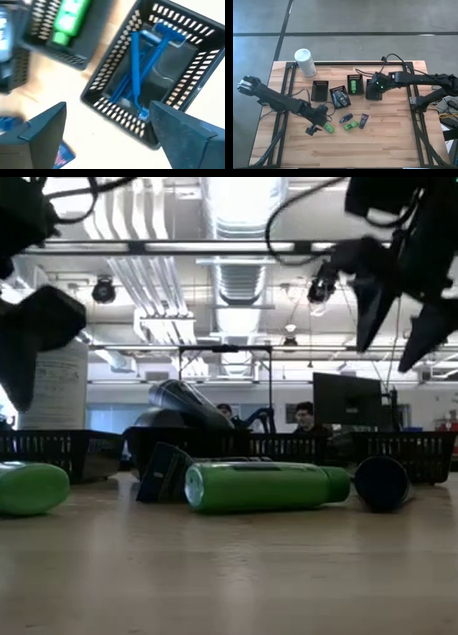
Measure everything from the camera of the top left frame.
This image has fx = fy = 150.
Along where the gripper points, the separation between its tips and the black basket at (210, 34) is 9 cm.
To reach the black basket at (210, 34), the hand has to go right.
